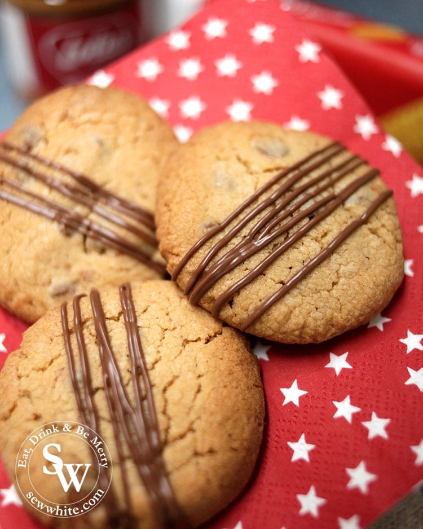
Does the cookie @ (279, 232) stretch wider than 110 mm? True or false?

false

